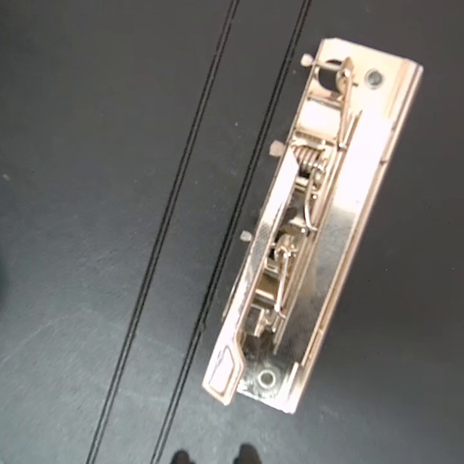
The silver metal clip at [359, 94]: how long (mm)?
I'd put the silver metal clip at [359, 94] at 99 mm.
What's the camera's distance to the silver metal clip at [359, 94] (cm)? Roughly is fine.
Estimated at 12 cm.
